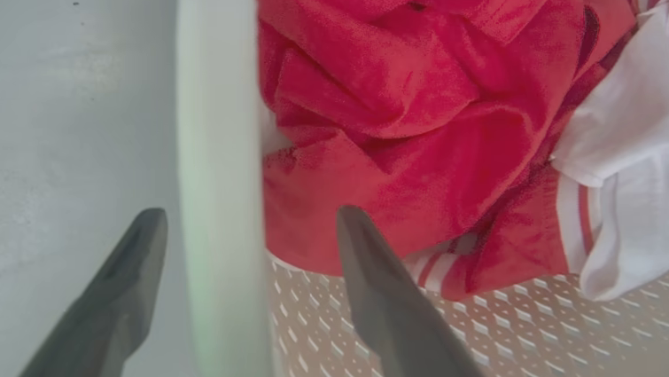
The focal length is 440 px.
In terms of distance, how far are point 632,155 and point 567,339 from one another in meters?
0.094

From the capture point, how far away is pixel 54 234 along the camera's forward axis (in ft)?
0.695

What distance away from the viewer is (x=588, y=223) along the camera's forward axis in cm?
21.9

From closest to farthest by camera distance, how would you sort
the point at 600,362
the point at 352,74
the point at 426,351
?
the point at 426,351, the point at 352,74, the point at 600,362

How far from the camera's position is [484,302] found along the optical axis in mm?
242

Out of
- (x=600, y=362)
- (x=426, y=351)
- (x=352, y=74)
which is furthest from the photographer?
(x=600, y=362)

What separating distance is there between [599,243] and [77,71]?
26.2 centimetres

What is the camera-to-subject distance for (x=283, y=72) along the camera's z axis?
0.194 meters

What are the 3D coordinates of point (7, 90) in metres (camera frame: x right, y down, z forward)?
(-0.160, -0.049, 0.190)

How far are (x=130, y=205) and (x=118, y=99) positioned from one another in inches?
2.22

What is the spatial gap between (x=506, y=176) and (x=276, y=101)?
4.36 inches

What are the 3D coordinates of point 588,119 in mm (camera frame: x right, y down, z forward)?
(119, -33, 225)

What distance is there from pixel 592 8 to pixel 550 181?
84mm

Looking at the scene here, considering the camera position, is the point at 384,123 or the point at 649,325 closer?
the point at 384,123

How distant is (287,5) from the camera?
0.561 feet

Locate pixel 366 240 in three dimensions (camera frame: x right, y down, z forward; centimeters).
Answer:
(0.6, 1.1, 9.0)

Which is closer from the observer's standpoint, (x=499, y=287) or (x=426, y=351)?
(x=426, y=351)

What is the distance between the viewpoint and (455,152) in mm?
217

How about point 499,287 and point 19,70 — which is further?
point 499,287

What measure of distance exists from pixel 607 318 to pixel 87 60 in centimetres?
29.4

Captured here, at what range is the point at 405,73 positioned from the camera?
187 millimetres

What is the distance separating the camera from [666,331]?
0.236m

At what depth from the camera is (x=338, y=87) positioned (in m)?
0.192
